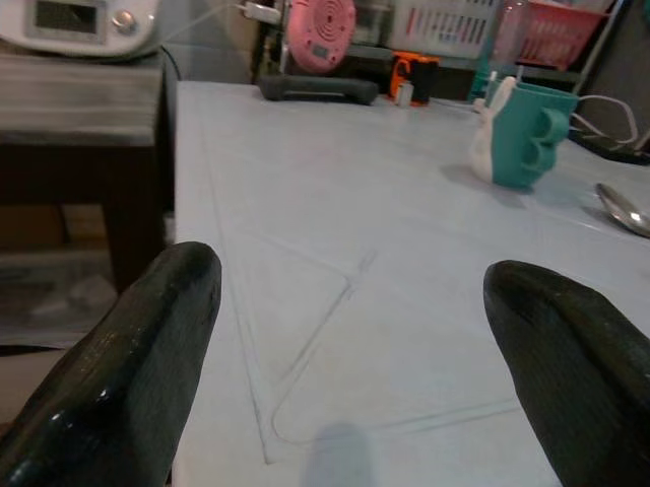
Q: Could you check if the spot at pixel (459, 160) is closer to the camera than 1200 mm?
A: Yes.
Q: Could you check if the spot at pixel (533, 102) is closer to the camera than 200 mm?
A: No.
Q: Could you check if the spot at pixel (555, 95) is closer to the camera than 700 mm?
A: Yes.
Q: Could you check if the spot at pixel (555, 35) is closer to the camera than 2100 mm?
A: Yes.
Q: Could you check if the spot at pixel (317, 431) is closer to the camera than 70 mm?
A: No.
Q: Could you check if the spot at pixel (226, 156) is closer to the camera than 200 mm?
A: No.
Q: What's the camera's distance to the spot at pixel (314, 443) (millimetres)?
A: 145 mm.
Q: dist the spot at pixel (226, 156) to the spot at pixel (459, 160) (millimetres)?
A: 263 mm.
